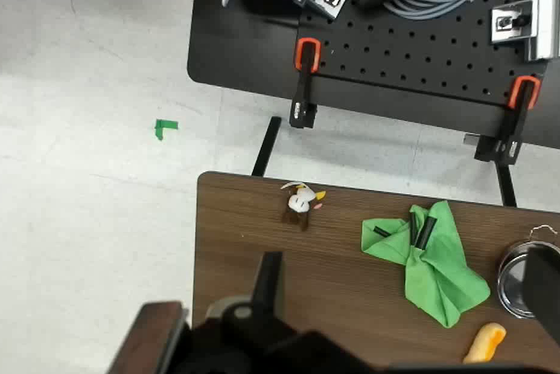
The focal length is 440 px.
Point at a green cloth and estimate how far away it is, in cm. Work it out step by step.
Location: (447, 289)
Endpoints: (401, 219), (452, 324)
Size in pixels = √((452 − 401)² + (324 − 219)²) = 117 px
Physical size ≈ 17.7 cm
Distance = focal length × physical size / size in pixels = 440 × 17.7 / 117 = 66.6 cm
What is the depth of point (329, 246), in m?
0.690
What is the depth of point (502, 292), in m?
0.657
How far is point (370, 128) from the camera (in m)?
1.358
